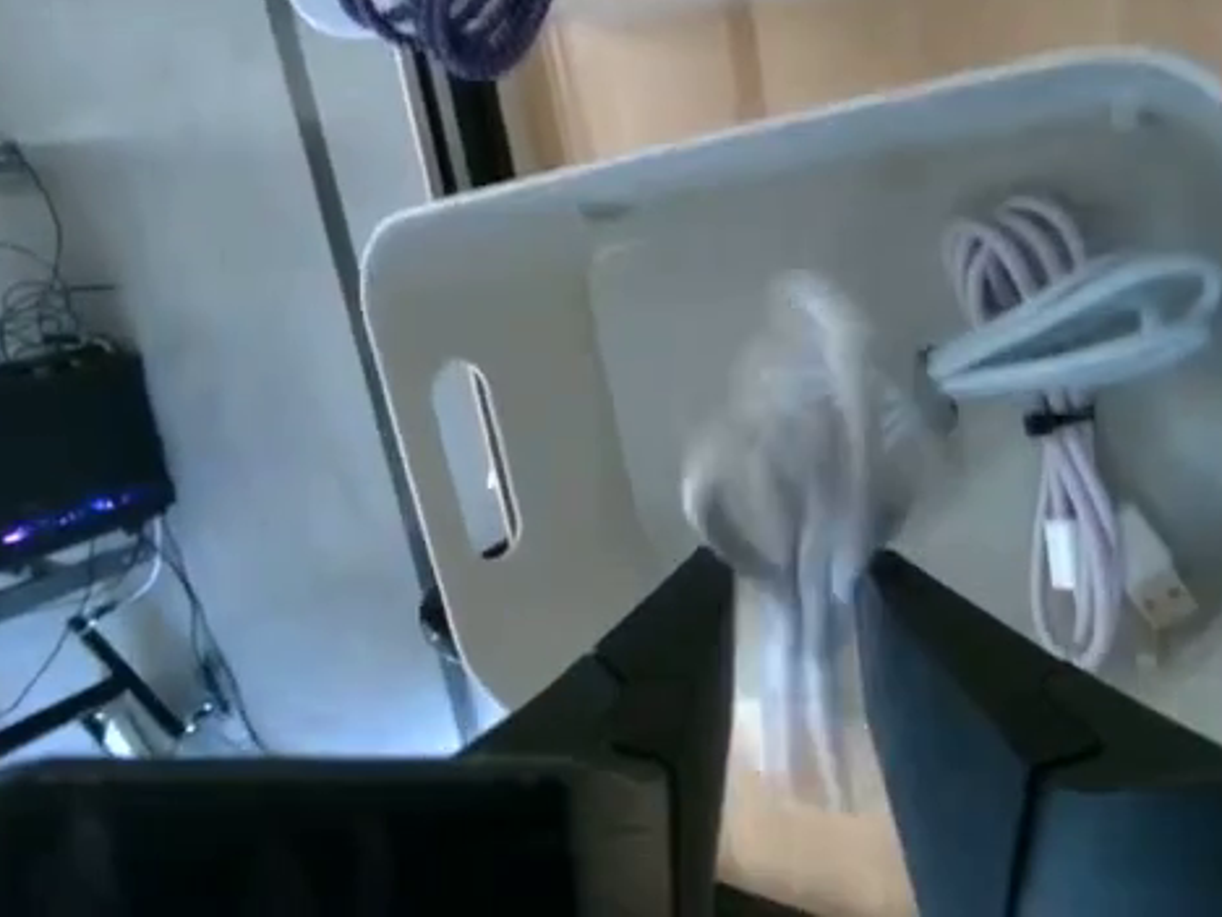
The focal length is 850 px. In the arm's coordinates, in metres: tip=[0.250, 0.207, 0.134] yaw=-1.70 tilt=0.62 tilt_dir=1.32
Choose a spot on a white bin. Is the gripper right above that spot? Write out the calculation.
White bin: pixel (575, 278)
Going straight down, the gripper lands at: (814, 592)
Offset right in the picture ≈ -0.131 m
Offset up in the picture ≈ 0.030 m
Picture right, in the arm's axes = (cos(yaw), sin(yaw)) = (cos(-1.70), sin(-1.70)) = (-0.129, -0.992)
Picture up, in the arm's axes = (-sin(yaw), cos(yaw)) = (0.992, -0.129)
Move = offset right × picture right + offset up × picture up = -0.131 × (-0.129, -0.992) + 0.030 × (0.992, -0.129) = (0.047, 0.126) m
Target = tip + move = (0.250, 0.207) + (0.047, 0.126) = (0.297, 0.333) m
Length of the move = √(0.047² + 0.126²) = 0.134 m
Lined up (within 0.02 m)? 0.134 ≥ 0.02, so no
